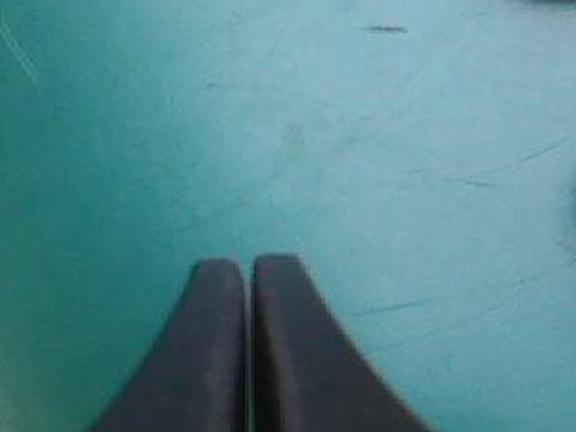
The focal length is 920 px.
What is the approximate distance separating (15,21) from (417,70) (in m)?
0.094

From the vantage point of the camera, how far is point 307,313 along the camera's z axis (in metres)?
0.101

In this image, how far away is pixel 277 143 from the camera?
0.683 ft

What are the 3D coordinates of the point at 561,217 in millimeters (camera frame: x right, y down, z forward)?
(60, 0, 210)

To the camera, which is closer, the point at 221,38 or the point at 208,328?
the point at 208,328

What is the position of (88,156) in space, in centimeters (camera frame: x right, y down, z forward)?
(-4.5, -1.3, 20.6)

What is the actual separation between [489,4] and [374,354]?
83mm

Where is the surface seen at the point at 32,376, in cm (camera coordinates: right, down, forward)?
(-5.4, 3.4, 20.2)

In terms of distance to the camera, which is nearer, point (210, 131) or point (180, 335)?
point (180, 335)

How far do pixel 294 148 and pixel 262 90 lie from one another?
0.050ft

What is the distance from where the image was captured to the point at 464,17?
0.213 m

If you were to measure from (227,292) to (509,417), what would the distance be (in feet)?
0.386

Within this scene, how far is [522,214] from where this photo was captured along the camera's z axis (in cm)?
21.0

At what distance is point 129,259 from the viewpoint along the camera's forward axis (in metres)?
0.205

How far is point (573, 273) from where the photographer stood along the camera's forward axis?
209 mm

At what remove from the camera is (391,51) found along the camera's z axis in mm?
211

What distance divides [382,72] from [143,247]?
0.067 m

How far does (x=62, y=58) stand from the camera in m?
0.208

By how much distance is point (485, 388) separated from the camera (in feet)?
0.676

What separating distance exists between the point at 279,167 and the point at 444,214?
0.038 m

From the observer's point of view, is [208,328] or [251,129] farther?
[251,129]
